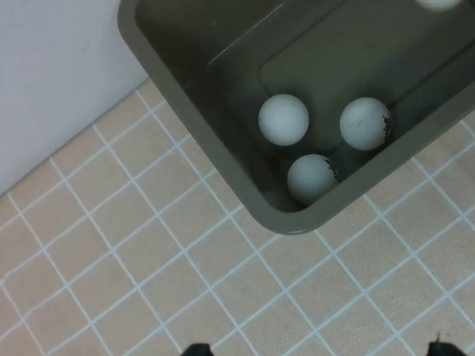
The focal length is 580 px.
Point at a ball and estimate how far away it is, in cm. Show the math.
Pixel: (284, 115)
Edge pixels: (283, 94), (283, 146)
Span in the image = 146 - 94 = 52 px
True span ≈ 3.9 cm
Depth = focal length × true span / span in the image = 580 × 3.9 / 52 = 43.5 cm
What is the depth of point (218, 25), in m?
0.480
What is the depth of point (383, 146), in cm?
46.1
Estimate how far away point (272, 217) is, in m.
0.376
